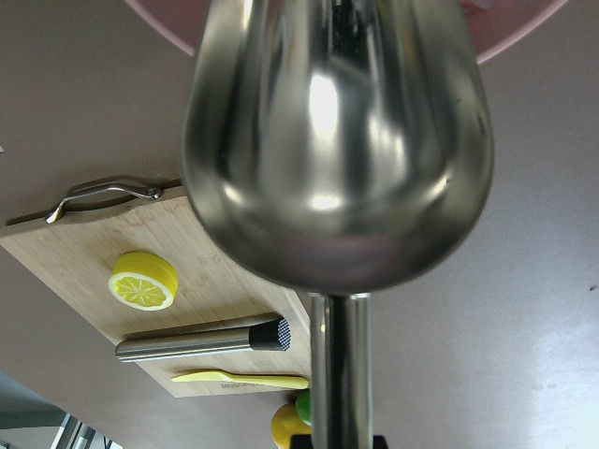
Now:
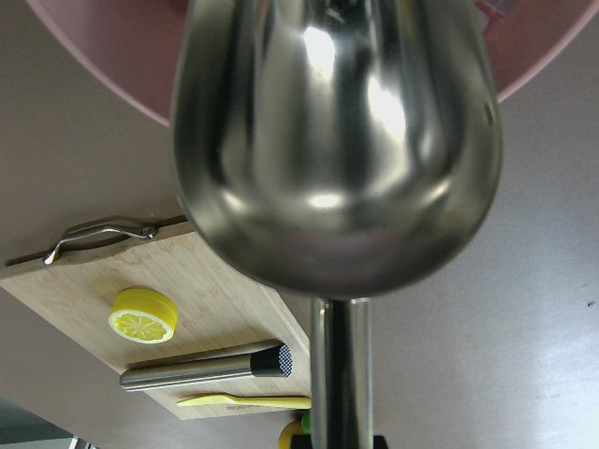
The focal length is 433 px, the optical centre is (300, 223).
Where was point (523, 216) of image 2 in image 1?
[531, 191]
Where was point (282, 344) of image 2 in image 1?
[281, 318]
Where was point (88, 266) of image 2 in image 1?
[91, 226]
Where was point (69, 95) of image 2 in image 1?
[82, 42]
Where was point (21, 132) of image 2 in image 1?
[32, 80]
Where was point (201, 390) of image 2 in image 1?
[196, 365]
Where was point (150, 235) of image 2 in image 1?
[155, 195]
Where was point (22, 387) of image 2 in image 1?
[16, 357]
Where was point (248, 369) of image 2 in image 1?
[246, 341]
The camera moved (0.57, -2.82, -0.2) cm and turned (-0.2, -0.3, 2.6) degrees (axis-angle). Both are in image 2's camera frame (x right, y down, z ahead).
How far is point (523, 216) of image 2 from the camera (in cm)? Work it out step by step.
Same point in image 1: (531, 191)
Lens distortion: small
With the camera's turn undone = (531, 191) rotated by (0.2, 0.3, -2.6) degrees = (532, 179)
Shift in y = 179 - 216 = -37 px
Pixels from centre = 179 - 223 = -44 px
Depth = (focal length × move down - pixels from centre × move ahead) / shift = (433 × (-2.82) - (-44) × (-0.2)) / (-37) = (-1221.06 - 8.8) / (-37) = -1229.86 / (-37) = 33.2 cm
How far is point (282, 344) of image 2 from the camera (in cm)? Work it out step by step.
Same point in image 1: (281, 318)
Lens distortion: small
With the camera's turn undone = (281, 318) rotated by (0.2, 0.3, -2.6) degrees = (288, 317)
Shift in y = 317 - 344 = -27 px
Pixels from centre = 317 - 223 = 94 px
Depth = (focal length × move down - pixels from centre × move ahead) / shift = (433 × (-2.82) - 94 × (-0.2)) / (-27) = (-1221.06 - (-18.8)) / (-27) = -1202.26 / (-27) = 44.5 cm
